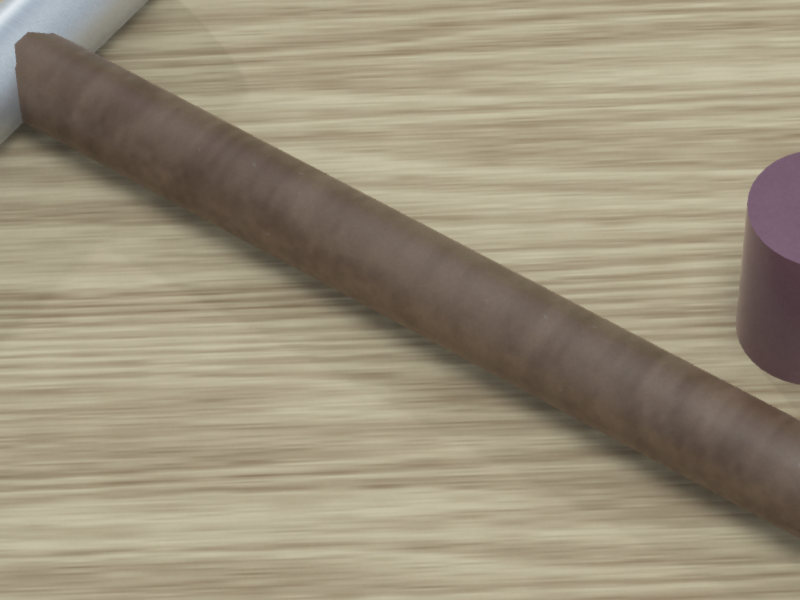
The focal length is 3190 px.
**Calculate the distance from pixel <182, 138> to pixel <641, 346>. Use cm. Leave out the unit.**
13.2

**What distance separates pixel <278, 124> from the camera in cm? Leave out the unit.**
84.4

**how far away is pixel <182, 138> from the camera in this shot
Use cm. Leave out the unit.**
80.8

